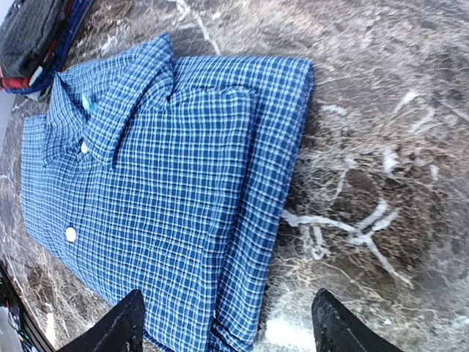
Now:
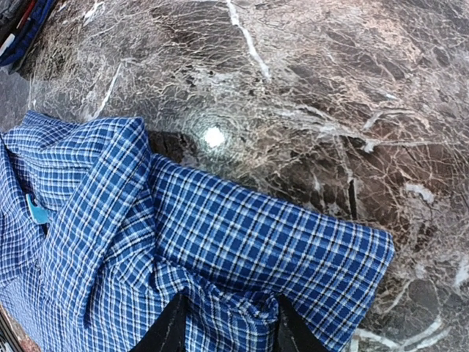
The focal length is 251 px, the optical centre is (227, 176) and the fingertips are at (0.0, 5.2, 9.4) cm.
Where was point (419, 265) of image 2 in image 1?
[349, 158]
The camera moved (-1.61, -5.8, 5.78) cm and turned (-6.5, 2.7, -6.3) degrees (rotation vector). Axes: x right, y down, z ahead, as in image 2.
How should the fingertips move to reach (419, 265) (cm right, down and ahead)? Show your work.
Match in image 1: (349, 158)
Lens distortion: too large to triangulate
Depth ≈ 8.3 cm
Right of the camera ≈ 8.4 cm
Down from the camera ≈ 3.9 cm
Offset = (right, down, depth) - fingertips = (8.4, 3.9, 8.3) - (0.0, 5.2, 9.4) = (8.4, -1.3, -1.1) cm
Is that point where the fingertips would close? no
